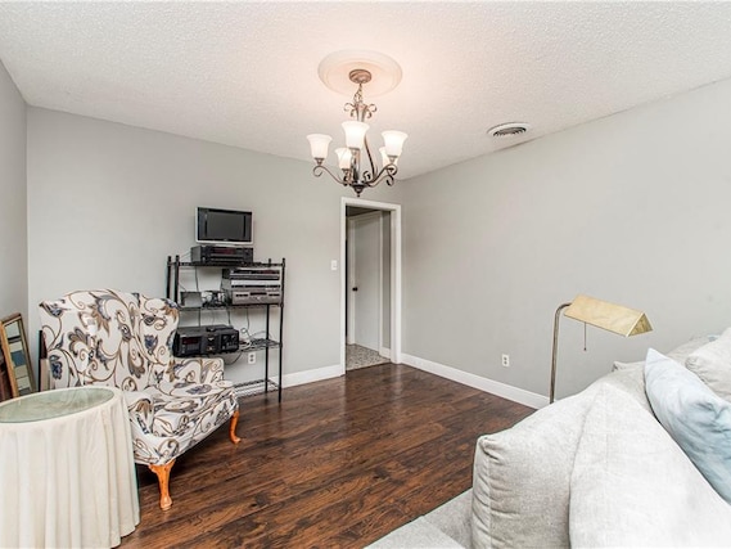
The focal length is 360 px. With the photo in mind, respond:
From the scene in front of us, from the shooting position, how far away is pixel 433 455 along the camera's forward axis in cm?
240

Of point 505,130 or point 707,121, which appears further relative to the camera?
point 505,130

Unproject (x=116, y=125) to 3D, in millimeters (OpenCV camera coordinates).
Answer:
(-1968, -1180, 2966)

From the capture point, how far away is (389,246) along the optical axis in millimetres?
4978

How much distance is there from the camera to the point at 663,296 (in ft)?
7.81

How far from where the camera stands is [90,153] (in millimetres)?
2878

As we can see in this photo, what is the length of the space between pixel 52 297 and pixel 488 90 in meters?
3.39

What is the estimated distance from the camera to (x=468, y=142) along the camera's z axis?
3.25 metres

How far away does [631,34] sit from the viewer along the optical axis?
1.74 m

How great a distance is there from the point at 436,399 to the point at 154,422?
232 cm

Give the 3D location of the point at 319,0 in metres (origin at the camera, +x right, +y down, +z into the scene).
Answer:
(-0.20, -1.18, 1.57)

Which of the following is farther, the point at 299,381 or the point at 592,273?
the point at 299,381

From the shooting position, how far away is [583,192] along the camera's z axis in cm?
279

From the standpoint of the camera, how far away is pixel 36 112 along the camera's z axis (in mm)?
2703

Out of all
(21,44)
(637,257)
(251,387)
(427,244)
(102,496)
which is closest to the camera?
(102,496)

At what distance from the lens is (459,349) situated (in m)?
3.89

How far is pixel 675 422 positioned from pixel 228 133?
11.1 feet

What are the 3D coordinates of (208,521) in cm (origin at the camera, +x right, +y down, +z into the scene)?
(-76, 121, 182)

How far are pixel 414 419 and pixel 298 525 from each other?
1381mm

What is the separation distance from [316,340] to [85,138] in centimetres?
264

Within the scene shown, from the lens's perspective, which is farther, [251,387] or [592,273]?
[251,387]

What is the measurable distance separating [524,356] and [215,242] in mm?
2932

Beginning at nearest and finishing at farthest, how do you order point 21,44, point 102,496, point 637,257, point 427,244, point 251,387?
1. point 102,496
2. point 21,44
3. point 637,257
4. point 251,387
5. point 427,244
